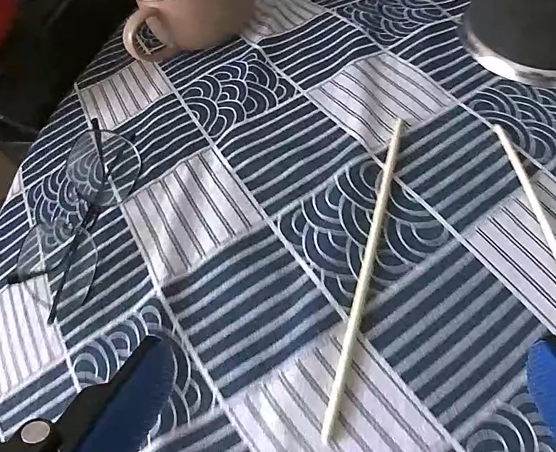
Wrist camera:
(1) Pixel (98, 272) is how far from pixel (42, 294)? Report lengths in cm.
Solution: approx. 4.6 cm
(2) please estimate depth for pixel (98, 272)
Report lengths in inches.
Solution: approx. 10.1 in
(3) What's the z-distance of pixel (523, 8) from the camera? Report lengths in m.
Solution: approx. 0.225 m
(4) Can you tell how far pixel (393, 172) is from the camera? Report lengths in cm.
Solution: approx. 24.5 cm
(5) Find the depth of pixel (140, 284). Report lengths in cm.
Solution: approx. 24.4 cm
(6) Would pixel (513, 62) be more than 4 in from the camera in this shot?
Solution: yep
